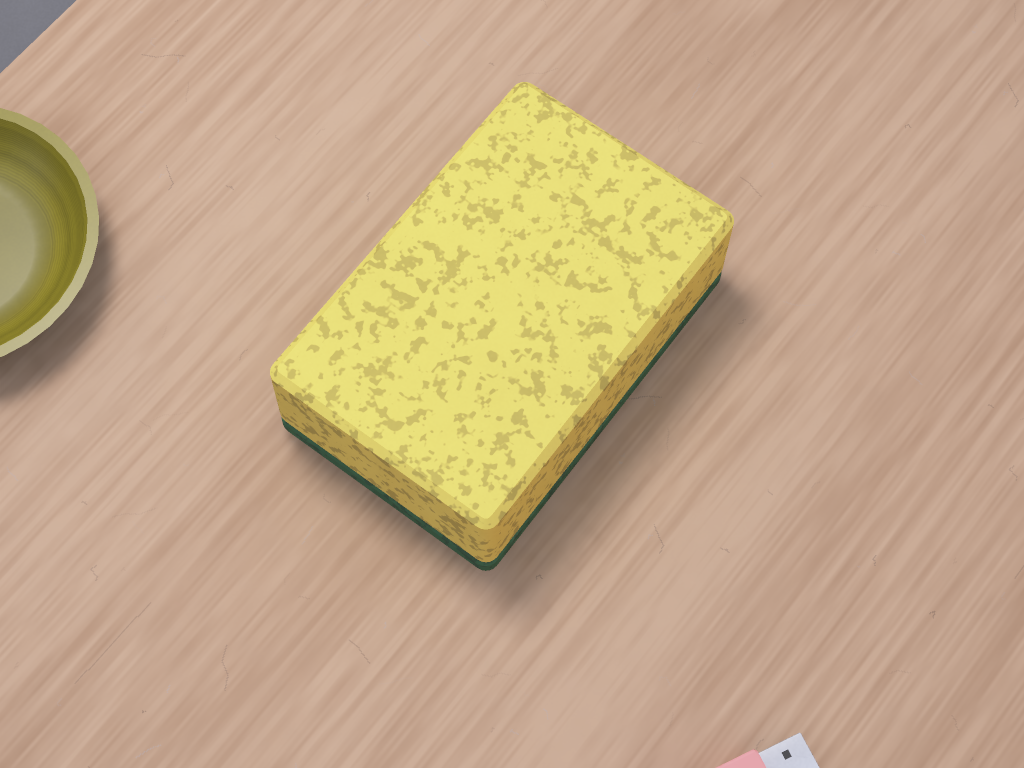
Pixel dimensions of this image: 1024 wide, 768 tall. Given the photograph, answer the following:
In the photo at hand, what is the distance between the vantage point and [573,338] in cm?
47.7

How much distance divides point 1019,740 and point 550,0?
0.239 metres

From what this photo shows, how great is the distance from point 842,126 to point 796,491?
108 mm

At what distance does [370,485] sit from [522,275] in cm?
6.5

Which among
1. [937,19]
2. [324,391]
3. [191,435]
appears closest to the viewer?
[324,391]

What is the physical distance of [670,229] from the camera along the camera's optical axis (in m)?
0.489

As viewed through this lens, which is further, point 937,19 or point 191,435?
point 937,19

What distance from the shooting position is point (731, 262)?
525 millimetres

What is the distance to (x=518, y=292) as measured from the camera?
1.582 feet

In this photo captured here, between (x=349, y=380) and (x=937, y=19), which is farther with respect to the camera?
(x=937, y=19)

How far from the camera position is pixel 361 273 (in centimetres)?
48.4

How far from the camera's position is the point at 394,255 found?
19.12 inches

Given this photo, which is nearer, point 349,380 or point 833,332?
point 349,380

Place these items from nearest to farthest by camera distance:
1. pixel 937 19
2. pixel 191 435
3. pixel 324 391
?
pixel 324 391, pixel 191 435, pixel 937 19

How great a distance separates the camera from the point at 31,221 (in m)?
0.523

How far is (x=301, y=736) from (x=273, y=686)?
1.4 cm

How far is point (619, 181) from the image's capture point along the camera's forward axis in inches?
19.46

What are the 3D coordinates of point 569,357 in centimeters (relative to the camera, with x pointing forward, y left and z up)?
(47.6, -1.4, 0.6)

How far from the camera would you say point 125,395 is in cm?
50.8

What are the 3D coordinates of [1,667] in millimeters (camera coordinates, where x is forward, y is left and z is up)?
(480, 125, -69)

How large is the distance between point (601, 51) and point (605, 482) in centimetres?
12.8

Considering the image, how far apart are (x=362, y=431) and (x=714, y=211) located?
0.343 ft

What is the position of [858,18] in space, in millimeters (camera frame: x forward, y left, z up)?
(555, -98, 103)
